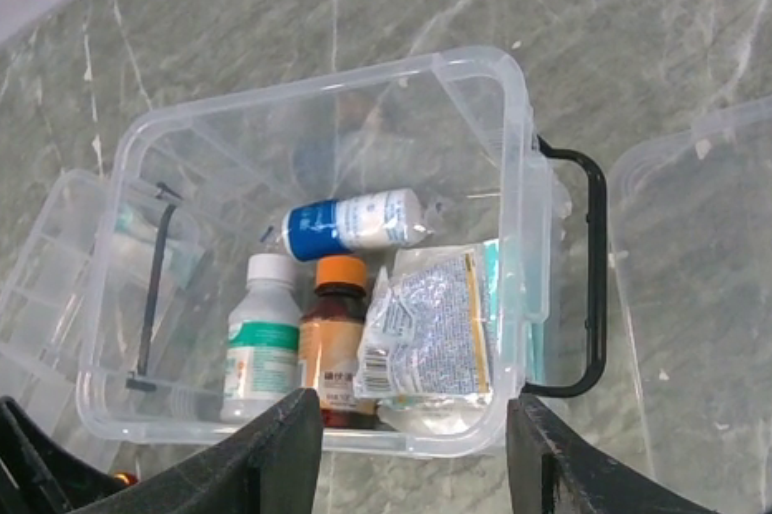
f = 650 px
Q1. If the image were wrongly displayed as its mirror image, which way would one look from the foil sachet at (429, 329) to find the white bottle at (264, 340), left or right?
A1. right

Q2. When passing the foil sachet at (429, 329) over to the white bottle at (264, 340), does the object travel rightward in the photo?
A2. no

